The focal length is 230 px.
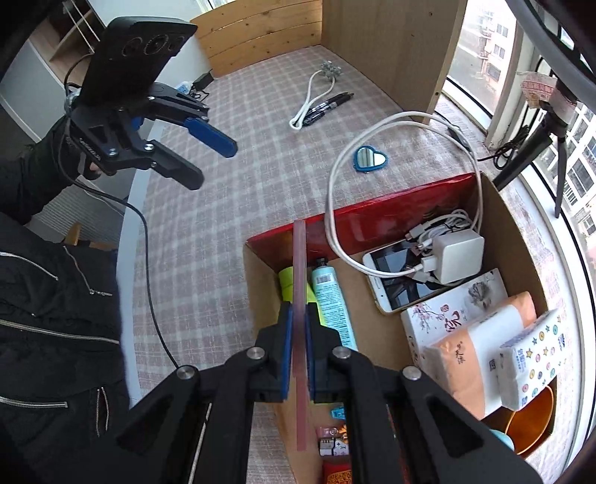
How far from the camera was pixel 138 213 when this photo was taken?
1.298 ft

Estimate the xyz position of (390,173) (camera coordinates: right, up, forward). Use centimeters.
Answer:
(12.9, 10.5, 29.2)

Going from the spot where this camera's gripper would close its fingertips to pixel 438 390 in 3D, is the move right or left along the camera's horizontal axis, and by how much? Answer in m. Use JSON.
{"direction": "right", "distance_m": 0.044}

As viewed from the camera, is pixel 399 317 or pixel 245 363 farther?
pixel 399 317

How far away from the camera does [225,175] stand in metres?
0.365

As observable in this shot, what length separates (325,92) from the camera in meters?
0.393

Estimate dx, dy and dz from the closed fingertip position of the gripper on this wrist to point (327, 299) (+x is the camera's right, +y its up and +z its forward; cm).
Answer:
(2.8, -1.7, 10.2)

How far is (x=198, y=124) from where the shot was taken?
0.571 feet

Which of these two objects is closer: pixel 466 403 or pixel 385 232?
pixel 466 403

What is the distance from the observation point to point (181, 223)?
1.143 feet

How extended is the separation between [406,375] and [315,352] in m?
0.037

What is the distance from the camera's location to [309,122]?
0.361 meters

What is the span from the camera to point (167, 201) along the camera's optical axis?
382 mm

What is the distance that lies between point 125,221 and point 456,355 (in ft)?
1.957

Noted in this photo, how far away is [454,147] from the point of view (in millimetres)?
283

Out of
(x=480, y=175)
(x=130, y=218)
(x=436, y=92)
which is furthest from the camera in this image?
(x=130, y=218)

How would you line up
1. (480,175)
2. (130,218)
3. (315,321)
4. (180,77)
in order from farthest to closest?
(180,77) > (130,218) > (480,175) > (315,321)

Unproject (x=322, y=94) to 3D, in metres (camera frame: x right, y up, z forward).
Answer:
(0.048, 0.322, 0.400)

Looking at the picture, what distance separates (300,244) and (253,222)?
201mm

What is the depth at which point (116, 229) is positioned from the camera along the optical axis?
1.152 meters

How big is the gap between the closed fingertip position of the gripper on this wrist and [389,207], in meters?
0.123

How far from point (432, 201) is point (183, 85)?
0.817 metres

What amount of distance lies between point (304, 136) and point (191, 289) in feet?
0.998

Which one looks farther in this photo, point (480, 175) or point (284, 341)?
point (480, 175)

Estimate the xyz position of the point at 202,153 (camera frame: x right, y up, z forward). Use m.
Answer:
(-0.197, 0.193, 0.411)

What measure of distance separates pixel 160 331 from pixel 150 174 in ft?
1.225

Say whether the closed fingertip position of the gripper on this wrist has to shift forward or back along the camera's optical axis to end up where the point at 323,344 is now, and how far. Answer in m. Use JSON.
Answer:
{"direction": "back", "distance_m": 0.041}
